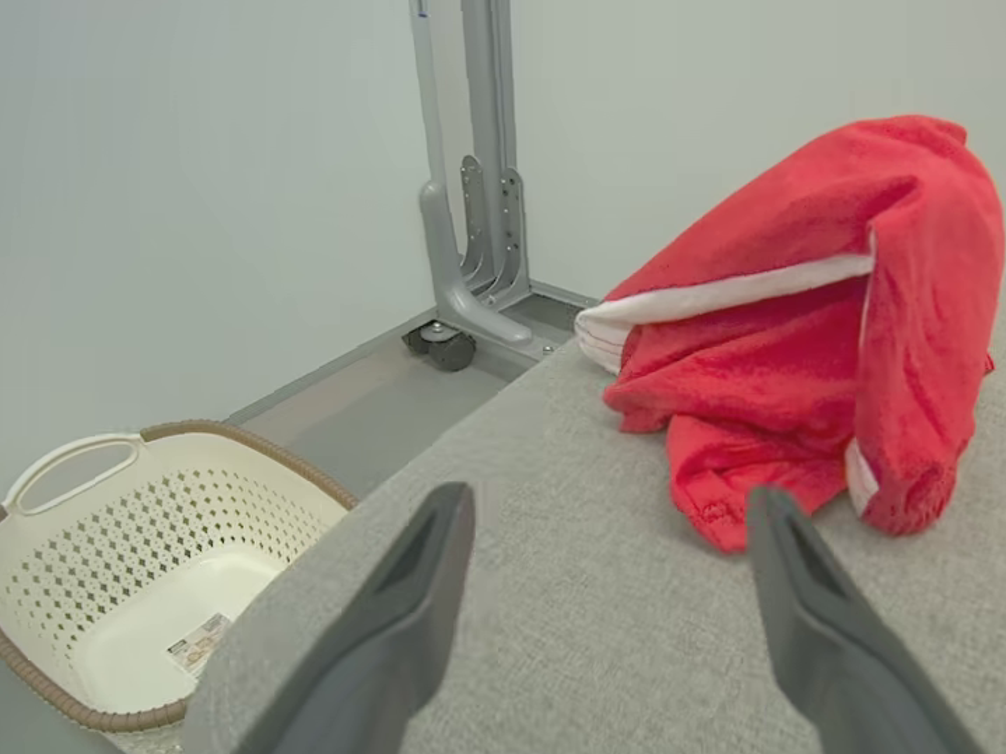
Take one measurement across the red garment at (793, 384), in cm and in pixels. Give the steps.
True span ≈ 12.1 cm
Endpoints: (671, 469), (1002, 241)
Span in pixels = sqrt((1002 - 671)^2 + (469 - 241)^2) = 402 px
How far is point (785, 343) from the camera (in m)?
0.242
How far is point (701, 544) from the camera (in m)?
0.241
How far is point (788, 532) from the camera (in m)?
0.093
